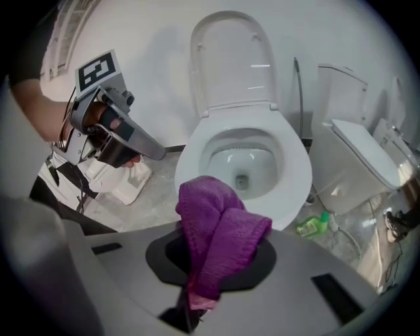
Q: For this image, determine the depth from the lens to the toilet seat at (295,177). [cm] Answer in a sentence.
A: The depth is 16.1 cm.
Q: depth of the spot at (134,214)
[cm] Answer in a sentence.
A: I'd say 72.6 cm.
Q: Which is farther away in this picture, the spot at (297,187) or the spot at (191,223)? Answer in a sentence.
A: It would be the spot at (297,187).
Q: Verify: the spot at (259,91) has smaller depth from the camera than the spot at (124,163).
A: no
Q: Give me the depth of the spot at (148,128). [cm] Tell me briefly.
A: Somewhere near 111.4 cm.
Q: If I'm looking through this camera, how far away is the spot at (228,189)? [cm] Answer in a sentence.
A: I'd say 10.9 cm.
